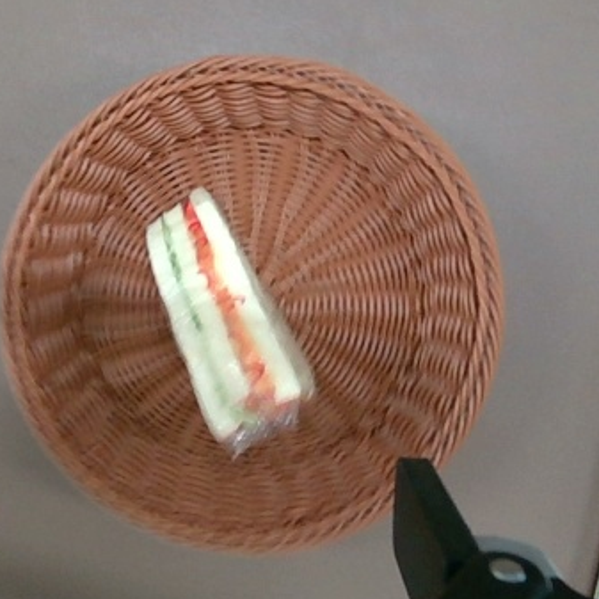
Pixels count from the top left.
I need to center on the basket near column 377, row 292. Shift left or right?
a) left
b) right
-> b) right
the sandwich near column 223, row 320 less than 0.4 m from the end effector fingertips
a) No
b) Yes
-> b) Yes
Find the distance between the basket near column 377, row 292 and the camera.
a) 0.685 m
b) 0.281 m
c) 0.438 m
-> c) 0.438 m
